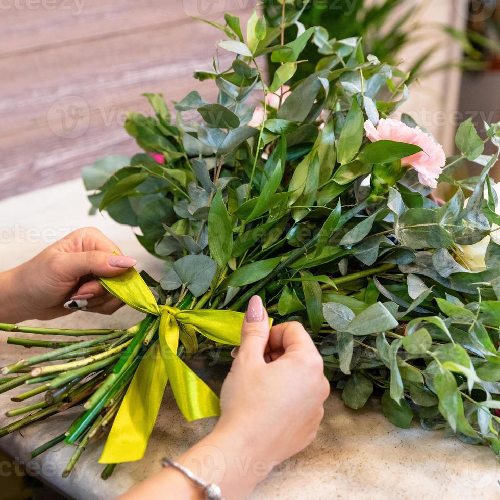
What is the true 3D distance from the spot at (489,356) to the pink carnation flower at pixel (417,138)?
A) 72.4 in B) 33.6 in C) 7.2 in D) 15.6 in
C
Depth estimate for the pink carnation flower at pixel (417,138), please.
A) 26.3 in B) 55.9 in
A
How far does the camera sit from the ribbon tail at pixel (138,411)?
A) 52.1 in B) 25.9 in
B
I need to know if the spot at (202,359) is closer than 50 in to the camera.
A) No B) Yes
B
How far does the camera sit from the spot at (415,308)?
A) 49.0 in B) 27.0 in C) 89.1 in D) 161.8 in
B
